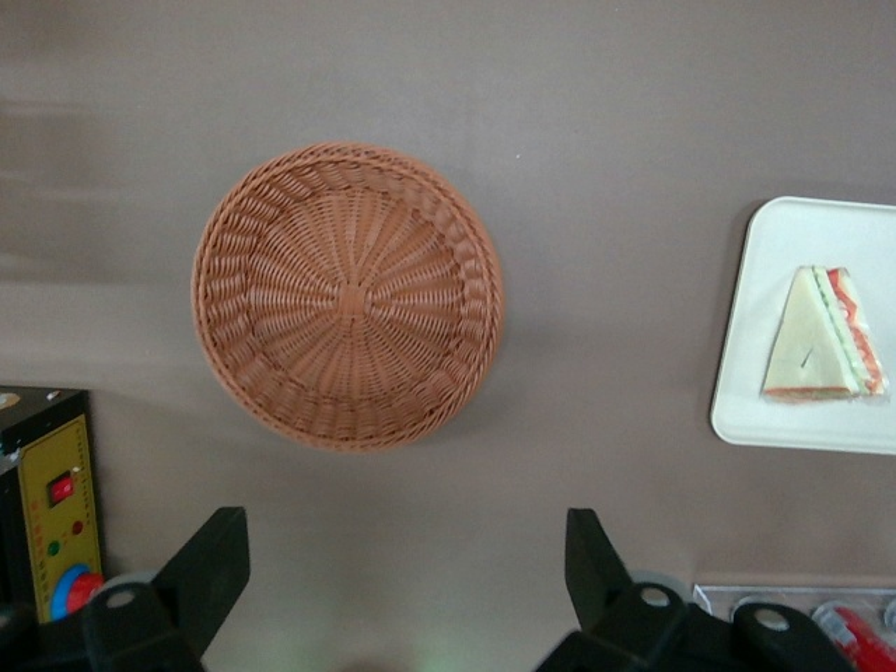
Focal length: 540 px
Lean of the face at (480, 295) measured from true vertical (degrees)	30°
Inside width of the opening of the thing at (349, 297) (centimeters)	27.2 cm
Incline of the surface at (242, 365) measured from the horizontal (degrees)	60°
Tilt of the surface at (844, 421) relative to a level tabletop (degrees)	2°
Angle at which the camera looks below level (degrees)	77°
